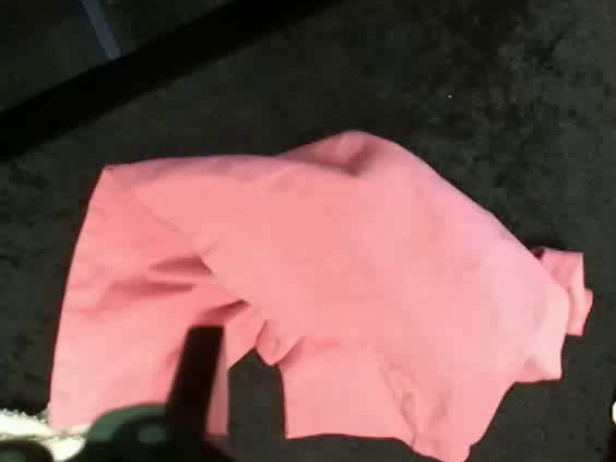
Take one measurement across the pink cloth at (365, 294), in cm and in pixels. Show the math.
Actual size ≈ 29.1 cm
Endpoints: (70, 266), (587, 316)
Size in the image = √((587 - 70)² + (316 - 266)²) = 519 px
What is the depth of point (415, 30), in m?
0.411
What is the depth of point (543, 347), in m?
0.407
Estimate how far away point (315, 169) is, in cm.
38.1
